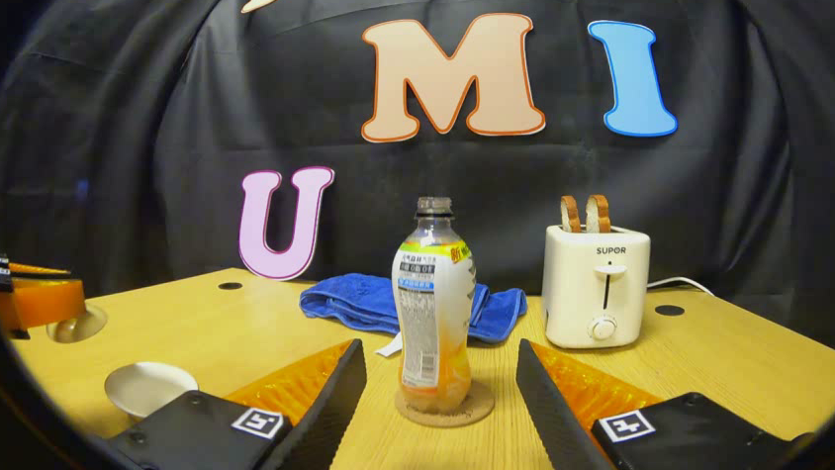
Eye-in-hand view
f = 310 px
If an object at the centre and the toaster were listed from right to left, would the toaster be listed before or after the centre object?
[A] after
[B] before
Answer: [B]
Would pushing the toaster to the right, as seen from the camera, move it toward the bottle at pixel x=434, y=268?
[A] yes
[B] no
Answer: [B]
